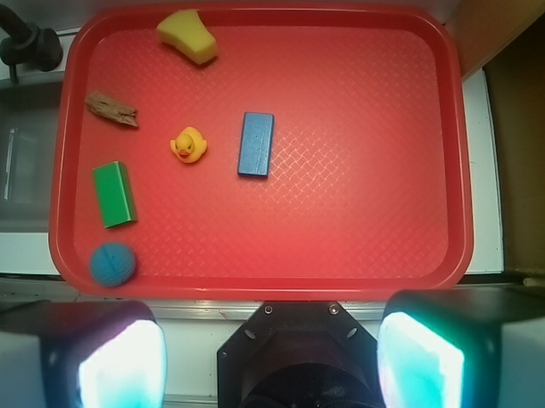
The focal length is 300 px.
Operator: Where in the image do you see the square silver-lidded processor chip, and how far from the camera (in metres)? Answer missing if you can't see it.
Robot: missing
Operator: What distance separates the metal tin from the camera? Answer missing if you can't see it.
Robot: missing
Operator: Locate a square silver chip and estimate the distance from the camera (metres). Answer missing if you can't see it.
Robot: missing
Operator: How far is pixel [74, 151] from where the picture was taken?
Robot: 0.297m
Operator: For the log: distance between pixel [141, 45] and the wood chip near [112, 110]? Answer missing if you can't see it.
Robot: 0.083m
